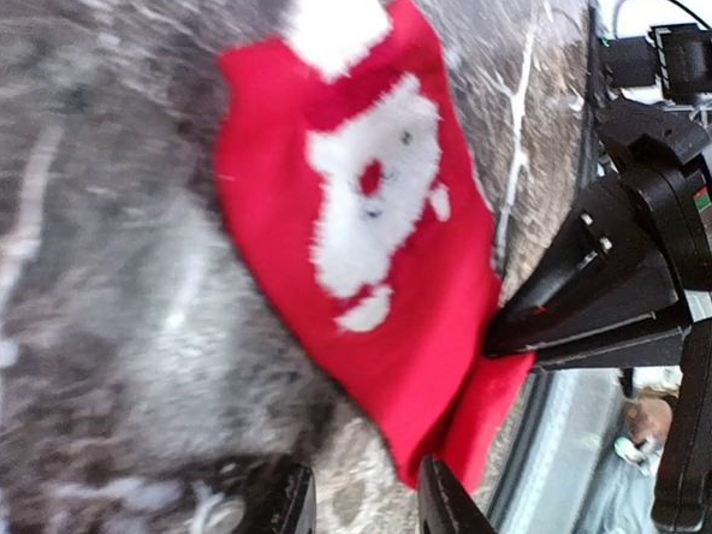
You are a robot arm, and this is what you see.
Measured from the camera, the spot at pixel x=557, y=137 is 9.5 inches away.
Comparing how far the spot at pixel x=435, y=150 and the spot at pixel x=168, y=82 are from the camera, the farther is the spot at pixel x=435, y=150.
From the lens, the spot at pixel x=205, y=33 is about 2.7 inches away.
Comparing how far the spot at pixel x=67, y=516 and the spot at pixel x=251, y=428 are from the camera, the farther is the spot at pixel x=251, y=428.
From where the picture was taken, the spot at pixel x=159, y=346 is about 2.7 inches away.
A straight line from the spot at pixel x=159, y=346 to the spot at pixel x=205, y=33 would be 2.4 inches long.
